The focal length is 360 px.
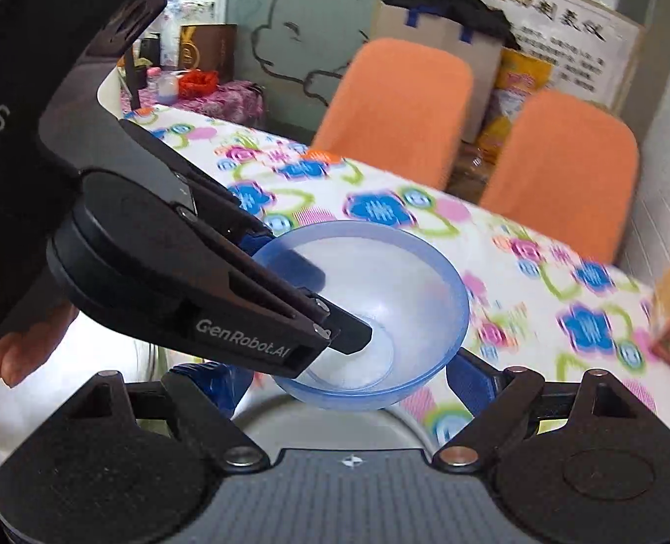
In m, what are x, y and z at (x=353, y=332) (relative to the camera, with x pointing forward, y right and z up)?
(0.150, 0.007, -0.025)

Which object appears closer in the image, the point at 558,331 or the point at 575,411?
the point at 575,411

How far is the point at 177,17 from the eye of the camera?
1.601m

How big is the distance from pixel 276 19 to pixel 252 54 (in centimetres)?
22.8

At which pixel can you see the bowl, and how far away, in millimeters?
(378, 292), 171 millimeters

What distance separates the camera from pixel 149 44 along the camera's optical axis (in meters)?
1.683

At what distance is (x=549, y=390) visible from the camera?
0.083 meters

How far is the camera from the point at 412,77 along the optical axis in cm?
82.1

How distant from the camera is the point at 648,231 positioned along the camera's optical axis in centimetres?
77.1

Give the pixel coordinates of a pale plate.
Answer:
(304,417)

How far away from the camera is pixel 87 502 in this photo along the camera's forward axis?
3.8 centimetres

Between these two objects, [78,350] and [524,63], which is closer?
[78,350]

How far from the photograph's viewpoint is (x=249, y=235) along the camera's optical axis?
0.173 m

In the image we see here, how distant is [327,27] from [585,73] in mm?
1058

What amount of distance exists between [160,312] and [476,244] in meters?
0.414

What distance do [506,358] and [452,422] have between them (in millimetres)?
91

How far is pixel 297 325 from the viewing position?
0.344 feet

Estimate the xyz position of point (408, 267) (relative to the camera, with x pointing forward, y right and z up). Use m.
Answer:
(0.166, 0.033, 0.002)

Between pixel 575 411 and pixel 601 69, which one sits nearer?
pixel 575 411
